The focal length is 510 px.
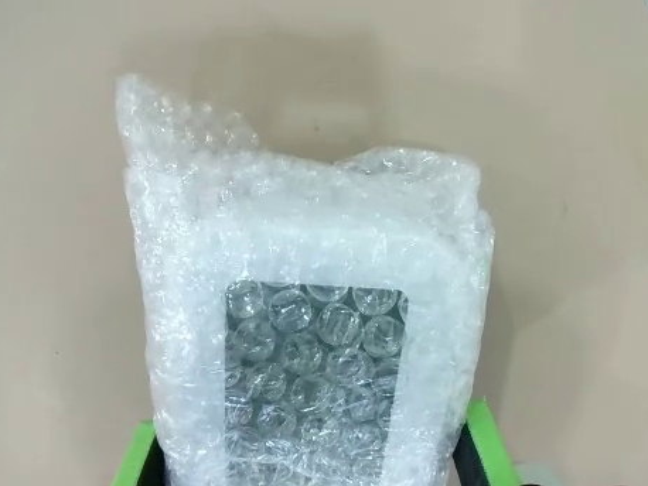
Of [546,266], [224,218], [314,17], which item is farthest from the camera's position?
[546,266]

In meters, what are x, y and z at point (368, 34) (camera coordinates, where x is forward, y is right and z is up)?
(0.151, 0.014, 0.065)

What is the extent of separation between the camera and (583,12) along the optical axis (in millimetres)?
152

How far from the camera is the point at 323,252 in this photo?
10.7 centimetres

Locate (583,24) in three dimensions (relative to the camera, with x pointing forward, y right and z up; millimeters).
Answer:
(153, 90, 77)

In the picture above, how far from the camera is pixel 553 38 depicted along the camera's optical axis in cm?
15.4

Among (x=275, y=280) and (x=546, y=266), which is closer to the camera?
(x=275, y=280)

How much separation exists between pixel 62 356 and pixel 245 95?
4.48 inches

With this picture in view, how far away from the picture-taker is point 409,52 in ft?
0.502

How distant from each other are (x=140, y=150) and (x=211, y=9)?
0.063 metres

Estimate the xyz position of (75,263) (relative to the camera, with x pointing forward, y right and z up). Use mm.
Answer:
(162, -85, -6)

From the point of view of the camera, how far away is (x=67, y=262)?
16.1 cm

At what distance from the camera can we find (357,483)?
12.3cm

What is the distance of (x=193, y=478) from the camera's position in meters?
0.121

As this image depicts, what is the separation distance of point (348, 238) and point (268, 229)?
17 millimetres

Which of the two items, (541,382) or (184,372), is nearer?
(184,372)

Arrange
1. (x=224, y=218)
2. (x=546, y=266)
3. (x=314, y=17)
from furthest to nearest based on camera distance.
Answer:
(x=546, y=266)
(x=314, y=17)
(x=224, y=218)

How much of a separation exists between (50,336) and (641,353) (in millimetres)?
234

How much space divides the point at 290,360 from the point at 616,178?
13.5cm

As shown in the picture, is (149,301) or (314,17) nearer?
(149,301)

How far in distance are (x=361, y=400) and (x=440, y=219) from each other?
46mm

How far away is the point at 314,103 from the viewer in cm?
15.5

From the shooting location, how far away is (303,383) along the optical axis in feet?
0.377
